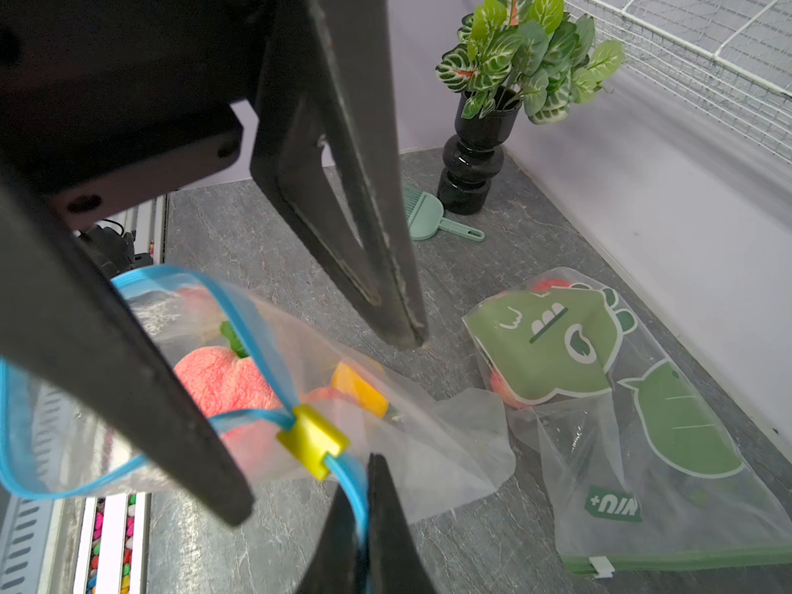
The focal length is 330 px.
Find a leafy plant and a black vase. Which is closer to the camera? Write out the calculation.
Leafy plant: at (521, 56), depth ~ 40.7 cm
Black vase: at (472, 155), depth ~ 54.3 cm
Comparison: 40.7 < 54.3
Answer: leafy plant
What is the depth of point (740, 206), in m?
0.42
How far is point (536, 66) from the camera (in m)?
0.40
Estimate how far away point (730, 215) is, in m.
0.43
